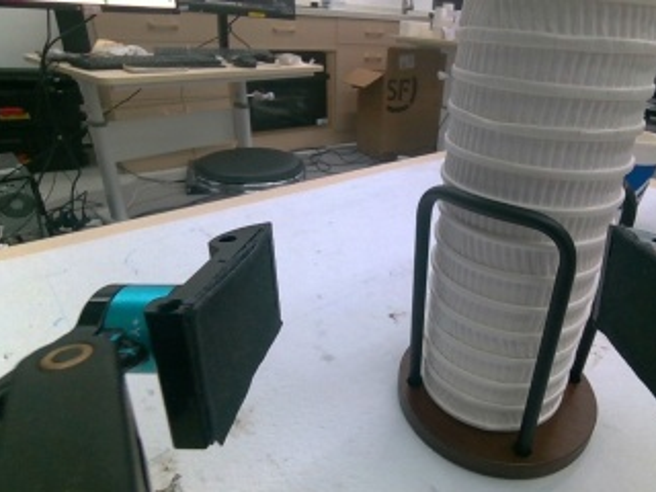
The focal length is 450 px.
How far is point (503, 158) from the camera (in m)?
0.16
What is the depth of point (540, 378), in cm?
18.1
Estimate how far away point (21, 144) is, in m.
2.02
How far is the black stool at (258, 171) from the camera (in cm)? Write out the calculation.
True span ≈ 31.1 cm
Edge pixels: (189, 171), (304, 171)
Span in pixels = 304 - 189 = 115 px
Depth = focal length · true span / span in pixels = 450 · 31.1 / 115 = 121.7 cm
